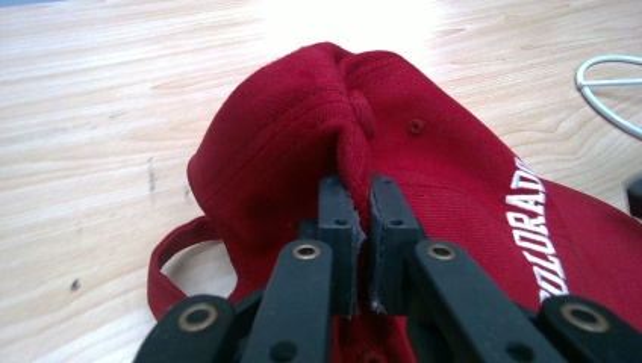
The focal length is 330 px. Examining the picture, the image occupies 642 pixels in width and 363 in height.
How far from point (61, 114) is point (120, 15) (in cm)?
15.1

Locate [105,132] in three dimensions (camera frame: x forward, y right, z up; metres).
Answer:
(0.241, -0.160, 0.037)

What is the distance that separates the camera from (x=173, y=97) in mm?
268

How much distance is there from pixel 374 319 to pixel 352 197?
3.6 cm

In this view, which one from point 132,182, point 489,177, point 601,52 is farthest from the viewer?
point 601,52

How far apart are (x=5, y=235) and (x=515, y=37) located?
1.548 feet

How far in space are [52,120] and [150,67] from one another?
0.088 m

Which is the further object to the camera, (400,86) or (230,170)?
(400,86)

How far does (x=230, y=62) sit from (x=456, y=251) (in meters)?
0.285

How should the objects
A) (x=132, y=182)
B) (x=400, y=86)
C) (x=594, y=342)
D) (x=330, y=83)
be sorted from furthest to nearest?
(x=132, y=182) → (x=400, y=86) → (x=330, y=83) → (x=594, y=342)

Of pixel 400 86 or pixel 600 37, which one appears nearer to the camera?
pixel 400 86

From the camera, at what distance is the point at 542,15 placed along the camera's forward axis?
39.4 cm

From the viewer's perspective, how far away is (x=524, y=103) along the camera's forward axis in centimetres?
29.0

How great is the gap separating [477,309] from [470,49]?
351 mm

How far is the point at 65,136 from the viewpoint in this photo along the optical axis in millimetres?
236

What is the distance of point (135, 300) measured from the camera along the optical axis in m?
0.171

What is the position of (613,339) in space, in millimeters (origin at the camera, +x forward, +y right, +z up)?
(50, 45, -24)

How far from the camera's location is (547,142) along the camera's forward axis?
262 mm

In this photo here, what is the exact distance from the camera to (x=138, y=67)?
0.290 metres

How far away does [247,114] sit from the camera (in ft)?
0.374

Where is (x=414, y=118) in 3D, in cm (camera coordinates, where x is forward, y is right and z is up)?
(16.5, 4.7, 3.2)

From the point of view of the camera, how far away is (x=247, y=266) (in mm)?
164

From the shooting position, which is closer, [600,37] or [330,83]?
[330,83]
